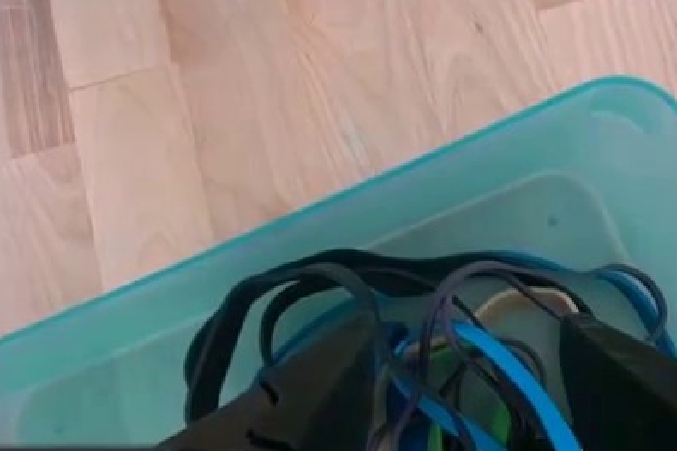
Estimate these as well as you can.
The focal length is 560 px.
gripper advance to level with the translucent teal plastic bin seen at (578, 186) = 10 cm
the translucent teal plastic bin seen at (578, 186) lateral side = right
